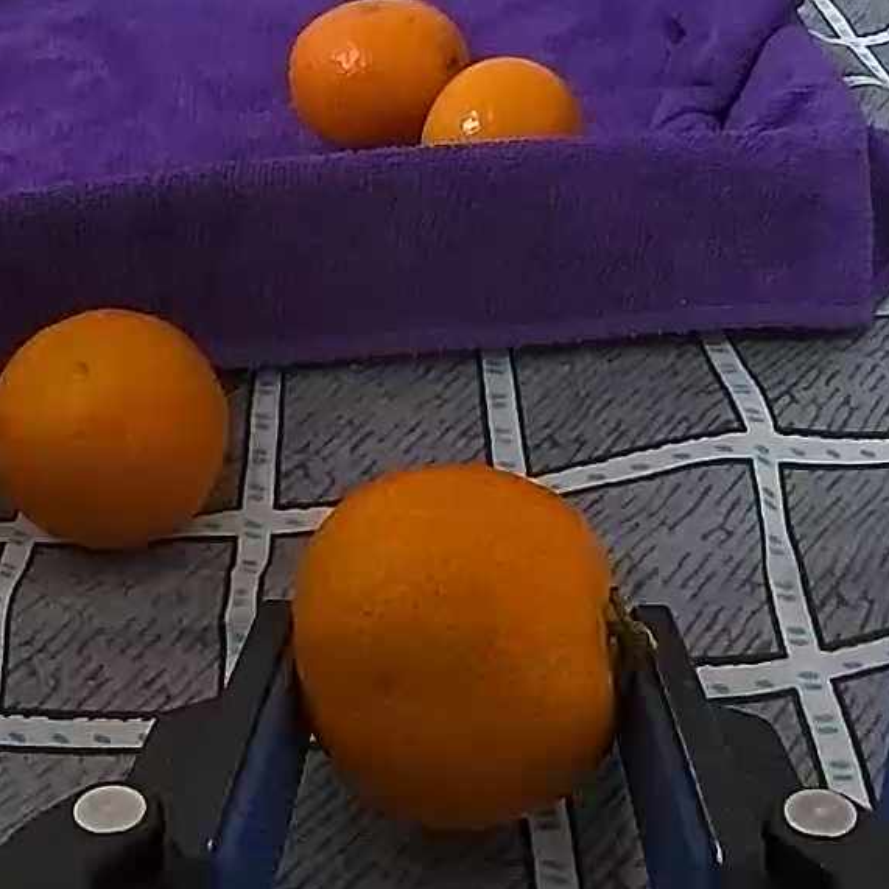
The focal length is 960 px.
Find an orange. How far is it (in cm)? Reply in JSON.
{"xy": [450, 607], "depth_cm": 9.5}
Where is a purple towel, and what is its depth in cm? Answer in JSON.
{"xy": [70, 67], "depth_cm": 26.0}
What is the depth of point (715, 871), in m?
0.07
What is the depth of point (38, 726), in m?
0.13
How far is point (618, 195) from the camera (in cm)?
16.2
